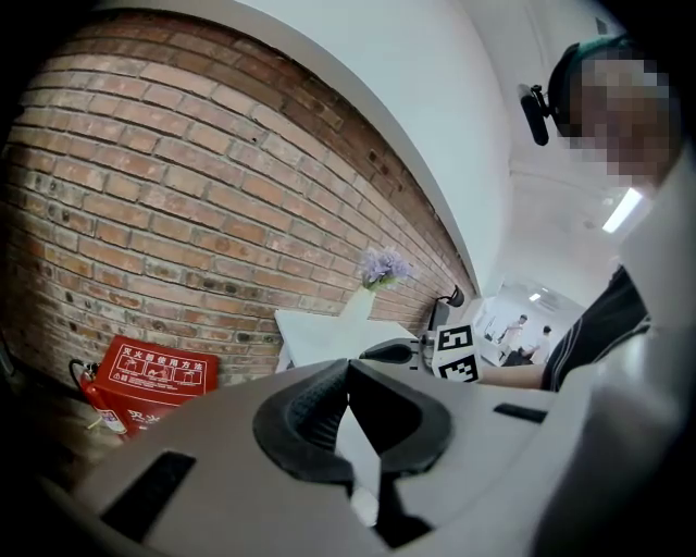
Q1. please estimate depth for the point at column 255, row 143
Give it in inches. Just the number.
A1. 12.3

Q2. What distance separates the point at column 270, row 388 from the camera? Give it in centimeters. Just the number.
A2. 6.2

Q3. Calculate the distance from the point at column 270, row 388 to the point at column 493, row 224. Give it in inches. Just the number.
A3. 80.8

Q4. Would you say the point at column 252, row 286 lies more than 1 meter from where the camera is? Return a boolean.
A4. false

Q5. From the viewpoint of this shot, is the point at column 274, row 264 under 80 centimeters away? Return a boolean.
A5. true

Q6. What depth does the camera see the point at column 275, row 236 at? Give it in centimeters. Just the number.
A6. 44.7

